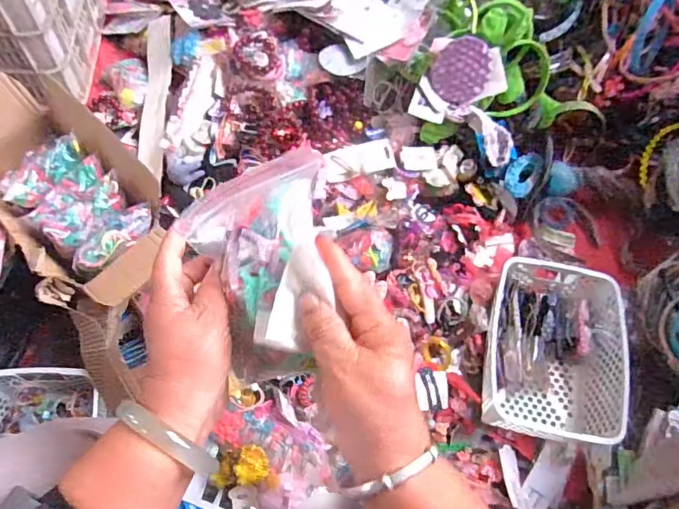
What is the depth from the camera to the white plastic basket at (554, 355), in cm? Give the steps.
Edge pixels: (555, 262), (555, 441)
Physical size across the line of sight ≈ 30.2 cm
Size in pixels = 441 − 262 = 179 px
Focal length ≈ 480 px
Depth = focal length × physical size ÷ size in pixels = 480 × 30.2 ÷ 179 = 81.0 cm
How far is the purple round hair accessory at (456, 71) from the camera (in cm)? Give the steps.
Edge pixels: (459, 36), (459, 107)
Physical size across the line of sight ≈ 12.0 cm
Size in pixels = 107 − 36 = 71 px
Depth = focal length × physical size ÷ size in pixels = 480 × 12.0 ÷ 71 = 81.1 cm
